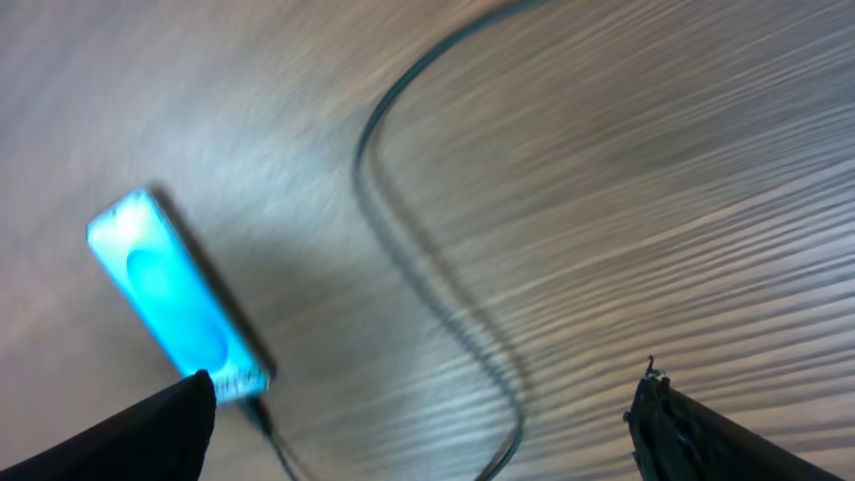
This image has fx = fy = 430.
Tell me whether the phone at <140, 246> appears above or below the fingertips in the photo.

above

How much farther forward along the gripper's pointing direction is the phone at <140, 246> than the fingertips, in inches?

6.6 inches

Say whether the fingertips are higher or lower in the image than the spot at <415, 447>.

higher

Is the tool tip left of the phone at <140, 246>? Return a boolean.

false

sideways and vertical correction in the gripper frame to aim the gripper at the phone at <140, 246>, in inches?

left: 7.0 inches, down: 1.7 inches

